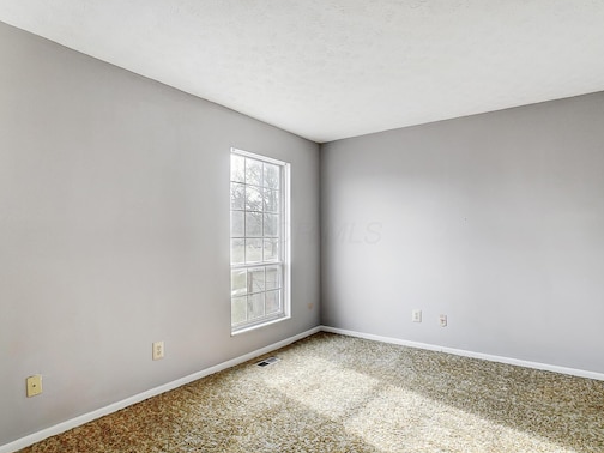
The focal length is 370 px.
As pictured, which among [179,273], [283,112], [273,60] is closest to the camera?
[273,60]

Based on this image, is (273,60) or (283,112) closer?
(273,60)

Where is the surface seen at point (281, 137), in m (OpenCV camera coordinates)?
(-0.24, -1.03, 4.28)

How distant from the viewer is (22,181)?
224cm

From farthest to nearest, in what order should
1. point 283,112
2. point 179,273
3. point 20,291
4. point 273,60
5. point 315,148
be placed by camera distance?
point 315,148 → point 283,112 → point 179,273 → point 273,60 → point 20,291

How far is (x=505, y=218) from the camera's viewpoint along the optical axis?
11.9 feet

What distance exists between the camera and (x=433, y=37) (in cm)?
234

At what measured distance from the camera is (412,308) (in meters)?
4.15

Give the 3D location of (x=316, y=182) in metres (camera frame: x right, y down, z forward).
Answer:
(0.20, -0.57, 4.86)

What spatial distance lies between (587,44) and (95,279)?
3.65 metres

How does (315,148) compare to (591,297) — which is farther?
(315,148)

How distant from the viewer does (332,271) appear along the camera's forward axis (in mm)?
4789

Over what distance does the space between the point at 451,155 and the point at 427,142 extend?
1.02 feet

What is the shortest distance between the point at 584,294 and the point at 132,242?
382cm

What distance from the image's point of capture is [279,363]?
360 cm

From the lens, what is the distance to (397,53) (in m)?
2.54

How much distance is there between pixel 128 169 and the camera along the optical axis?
110 inches

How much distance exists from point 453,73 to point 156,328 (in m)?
3.06

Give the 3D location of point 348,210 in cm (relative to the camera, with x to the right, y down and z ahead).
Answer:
(58, -20, 466)

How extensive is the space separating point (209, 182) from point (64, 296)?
1.49 metres

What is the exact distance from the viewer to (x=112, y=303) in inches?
105

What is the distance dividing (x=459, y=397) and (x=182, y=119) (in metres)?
3.19

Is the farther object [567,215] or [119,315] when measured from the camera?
[567,215]
